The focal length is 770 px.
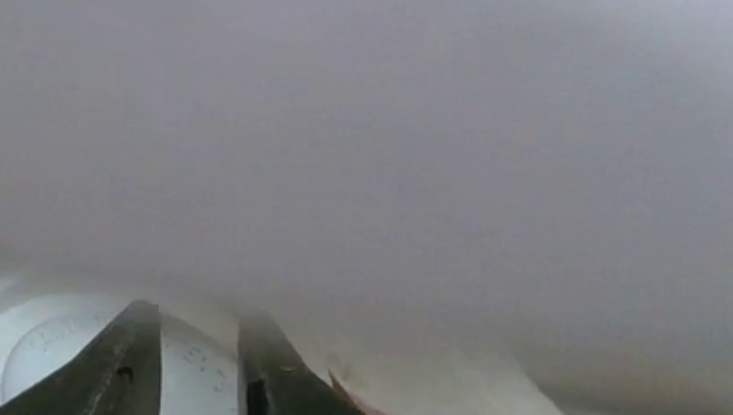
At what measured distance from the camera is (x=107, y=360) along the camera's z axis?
106 millimetres

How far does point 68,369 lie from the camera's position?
3.98 inches

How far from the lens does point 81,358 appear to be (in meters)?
0.106

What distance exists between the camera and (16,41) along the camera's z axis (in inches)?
10.76
